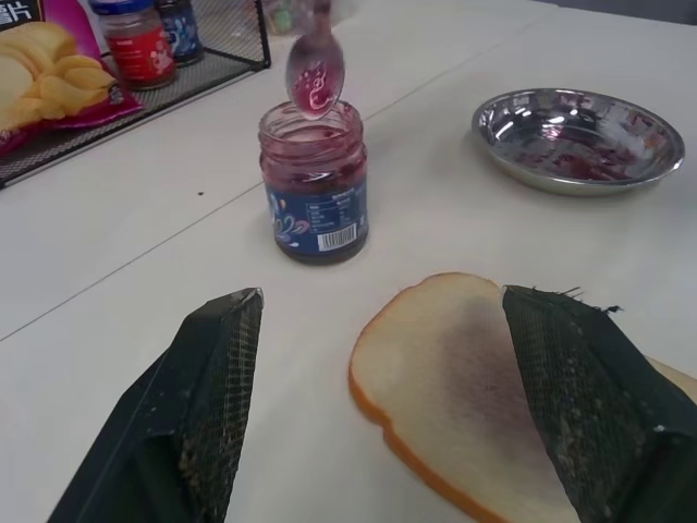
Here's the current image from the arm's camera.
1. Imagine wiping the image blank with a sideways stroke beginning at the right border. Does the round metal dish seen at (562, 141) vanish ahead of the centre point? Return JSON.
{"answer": "yes"}
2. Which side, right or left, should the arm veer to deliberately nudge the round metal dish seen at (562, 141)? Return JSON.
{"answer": "right"}
